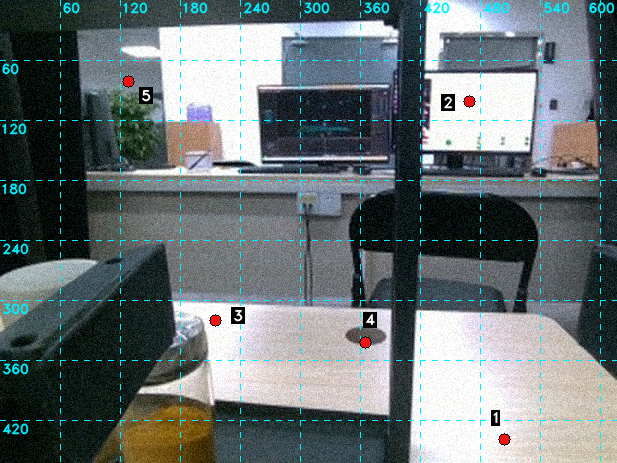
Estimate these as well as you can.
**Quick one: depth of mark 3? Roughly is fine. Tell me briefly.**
Along the camera's viewing axis, mark 3 is 60 cm out.

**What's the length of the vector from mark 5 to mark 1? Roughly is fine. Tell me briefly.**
A straight line from mark 5 to mark 1 would be 513 cm long.

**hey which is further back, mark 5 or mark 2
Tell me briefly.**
Comparing mark 2 and mark 5, the more distant object is mark 5.

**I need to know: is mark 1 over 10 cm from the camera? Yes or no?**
yes

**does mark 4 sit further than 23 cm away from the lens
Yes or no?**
yes

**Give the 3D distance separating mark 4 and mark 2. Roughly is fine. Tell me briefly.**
Measured point to point, mark 4 and mark 2 are 156 cm apart.

